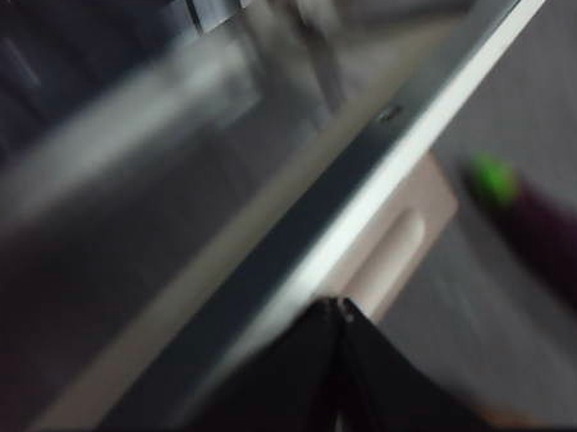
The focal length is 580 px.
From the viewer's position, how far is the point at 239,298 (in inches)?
4.65

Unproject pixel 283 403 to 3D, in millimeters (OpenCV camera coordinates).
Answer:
(-1, 27, 86)

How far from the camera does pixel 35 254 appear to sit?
280mm

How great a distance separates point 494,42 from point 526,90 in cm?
26.5

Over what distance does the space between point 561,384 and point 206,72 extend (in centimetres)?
25.9

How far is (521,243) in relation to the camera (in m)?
0.332

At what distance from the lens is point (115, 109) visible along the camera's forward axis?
313mm

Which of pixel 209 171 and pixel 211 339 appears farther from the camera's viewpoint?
pixel 209 171

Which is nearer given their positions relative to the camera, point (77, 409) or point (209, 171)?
point (77, 409)

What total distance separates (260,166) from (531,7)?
0.188 meters

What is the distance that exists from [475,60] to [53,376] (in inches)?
8.51

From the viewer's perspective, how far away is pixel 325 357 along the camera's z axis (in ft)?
0.337

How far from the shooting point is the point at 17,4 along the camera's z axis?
12.14 inches

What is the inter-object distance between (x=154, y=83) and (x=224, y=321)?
9.25 inches

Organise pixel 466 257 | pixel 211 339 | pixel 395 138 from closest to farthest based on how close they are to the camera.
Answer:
pixel 211 339 < pixel 395 138 < pixel 466 257

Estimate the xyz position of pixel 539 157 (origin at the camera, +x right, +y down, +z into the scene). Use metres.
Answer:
(0.162, -0.038, 0.364)

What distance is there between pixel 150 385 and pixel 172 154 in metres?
0.214

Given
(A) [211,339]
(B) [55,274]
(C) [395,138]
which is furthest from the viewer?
(B) [55,274]

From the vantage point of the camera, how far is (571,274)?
1.033 feet

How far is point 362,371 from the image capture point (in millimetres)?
95

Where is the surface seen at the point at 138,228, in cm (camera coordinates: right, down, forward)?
(-7.4, 0.6, 29.5)

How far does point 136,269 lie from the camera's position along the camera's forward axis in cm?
28.7

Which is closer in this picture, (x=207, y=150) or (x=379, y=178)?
(x=379, y=178)
